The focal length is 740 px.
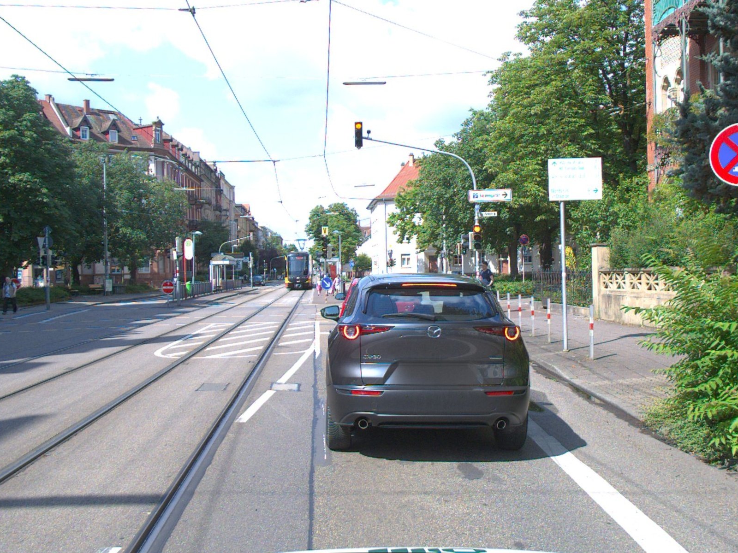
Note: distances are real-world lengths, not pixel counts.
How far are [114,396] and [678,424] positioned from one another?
6.68m

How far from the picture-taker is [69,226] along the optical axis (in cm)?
4682

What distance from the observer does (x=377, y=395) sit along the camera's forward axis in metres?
5.99

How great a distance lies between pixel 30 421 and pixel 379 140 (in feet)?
63.2

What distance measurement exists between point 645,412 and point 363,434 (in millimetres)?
3978

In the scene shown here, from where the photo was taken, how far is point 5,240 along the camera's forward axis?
45212mm

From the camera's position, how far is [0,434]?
24.4 ft

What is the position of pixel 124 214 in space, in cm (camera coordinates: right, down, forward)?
(-2073, -500, 6365)

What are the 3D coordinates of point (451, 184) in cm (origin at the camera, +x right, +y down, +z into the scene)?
(510, -543, 4569)

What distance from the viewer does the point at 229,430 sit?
7404 millimetres

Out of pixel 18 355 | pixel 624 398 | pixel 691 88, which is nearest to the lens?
pixel 624 398

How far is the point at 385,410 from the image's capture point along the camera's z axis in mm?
5980

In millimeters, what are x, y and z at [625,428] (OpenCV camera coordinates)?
(2694, 1528, 7768)

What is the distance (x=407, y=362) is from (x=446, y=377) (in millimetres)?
347

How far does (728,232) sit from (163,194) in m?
62.6

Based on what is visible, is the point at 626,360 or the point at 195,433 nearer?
the point at 195,433

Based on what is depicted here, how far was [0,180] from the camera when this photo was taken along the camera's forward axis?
4373cm

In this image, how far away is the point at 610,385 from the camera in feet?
34.7

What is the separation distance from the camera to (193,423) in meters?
7.75

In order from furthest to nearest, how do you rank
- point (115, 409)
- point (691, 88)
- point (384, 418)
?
point (691, 88) > point (115, 409) > point (384, 418)

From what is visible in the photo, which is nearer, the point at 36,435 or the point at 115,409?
the point at 36,435

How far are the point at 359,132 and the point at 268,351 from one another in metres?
12.1

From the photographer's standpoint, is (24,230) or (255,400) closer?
(255,400)
